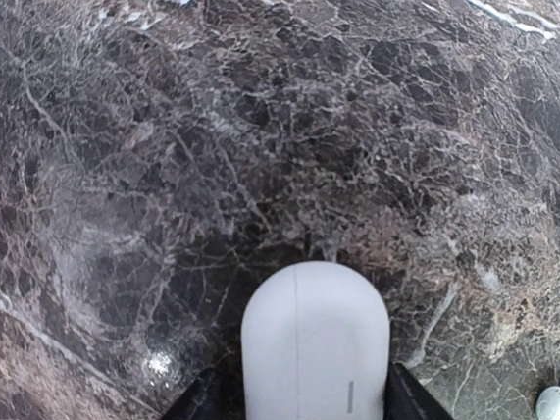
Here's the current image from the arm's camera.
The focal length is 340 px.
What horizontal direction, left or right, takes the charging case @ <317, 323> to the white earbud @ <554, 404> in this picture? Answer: right
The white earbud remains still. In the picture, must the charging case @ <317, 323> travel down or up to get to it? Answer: down
